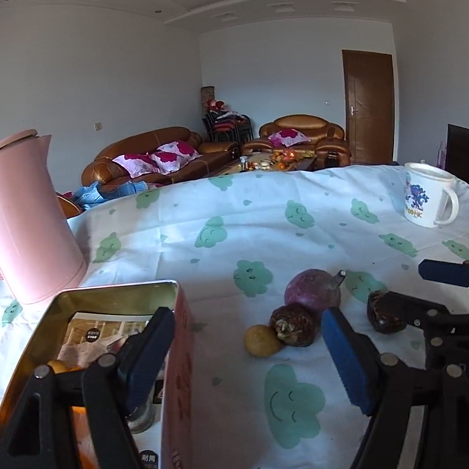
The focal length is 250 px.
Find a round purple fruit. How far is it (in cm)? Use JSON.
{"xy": [313, 293], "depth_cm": 19.1}
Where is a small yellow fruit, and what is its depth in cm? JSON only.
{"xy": [260, 340], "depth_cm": 18.1}
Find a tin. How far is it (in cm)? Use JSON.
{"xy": [114, 289], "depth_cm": 21.1}
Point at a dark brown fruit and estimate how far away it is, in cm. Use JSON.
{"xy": [293, 325], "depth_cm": 17.6}
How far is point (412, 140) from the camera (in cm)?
283.3
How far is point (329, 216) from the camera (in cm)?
39.7
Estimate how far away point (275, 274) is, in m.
0.28
